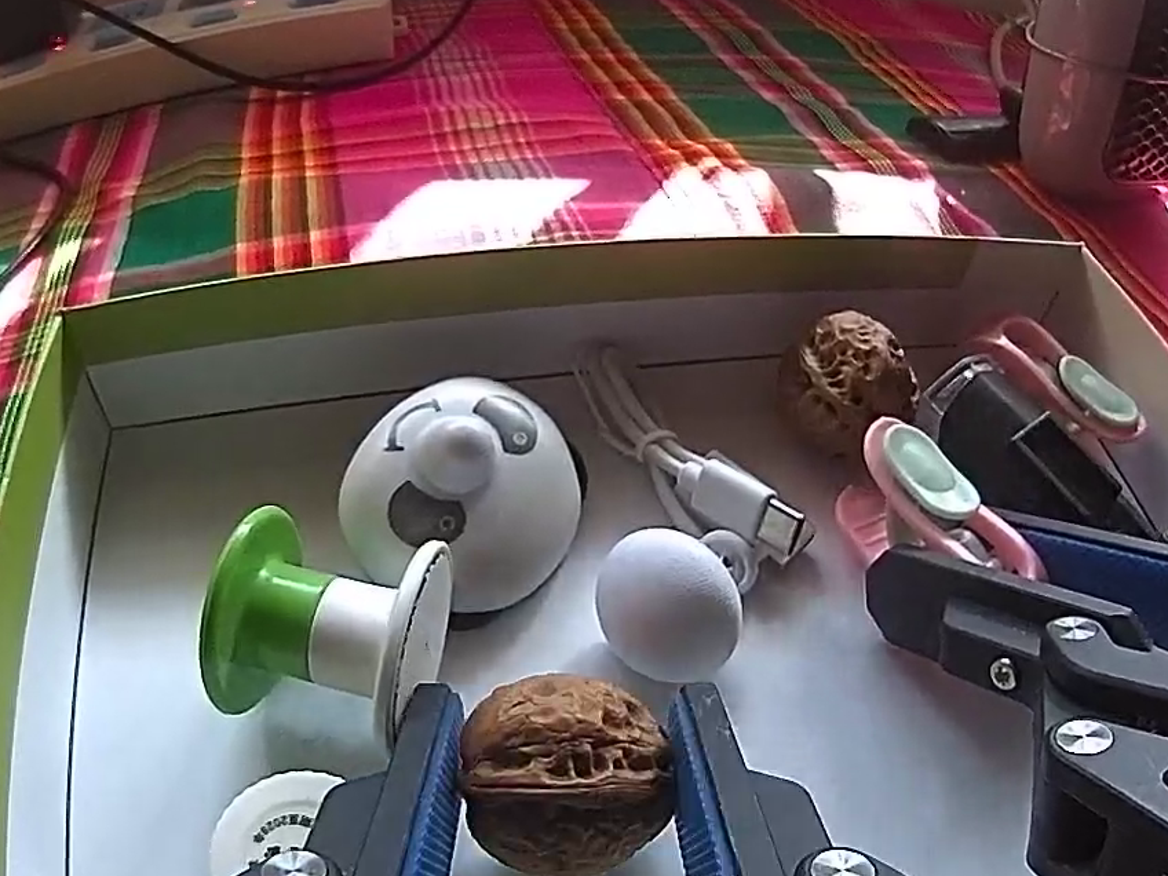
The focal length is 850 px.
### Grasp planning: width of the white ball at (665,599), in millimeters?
23 millimeters

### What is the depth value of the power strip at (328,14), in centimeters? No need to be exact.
27 centimeters

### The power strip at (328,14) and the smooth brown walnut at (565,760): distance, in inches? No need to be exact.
11 inches

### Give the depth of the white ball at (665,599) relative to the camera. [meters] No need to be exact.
0.13 meters

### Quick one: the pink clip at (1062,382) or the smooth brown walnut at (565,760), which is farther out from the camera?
the pink clip

